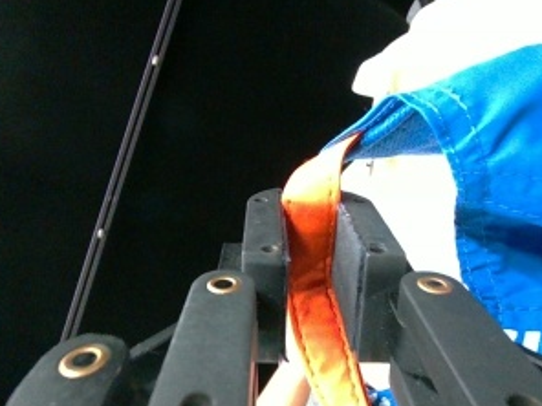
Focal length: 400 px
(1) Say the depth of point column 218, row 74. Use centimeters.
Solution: 130.7
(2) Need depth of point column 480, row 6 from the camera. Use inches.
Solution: 21.2
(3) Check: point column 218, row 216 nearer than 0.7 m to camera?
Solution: nope
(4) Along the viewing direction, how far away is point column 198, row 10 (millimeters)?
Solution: 1255
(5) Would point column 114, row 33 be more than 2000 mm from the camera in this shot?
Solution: nope
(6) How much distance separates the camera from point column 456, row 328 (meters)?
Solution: 0.063
